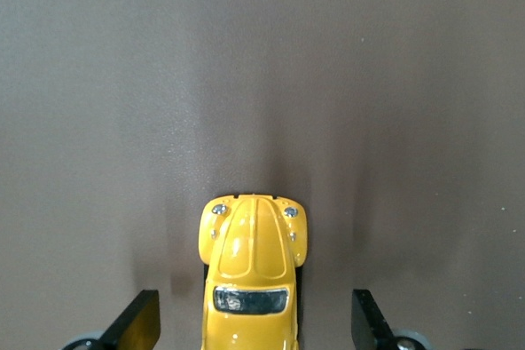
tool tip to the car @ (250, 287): 3.3 cm.
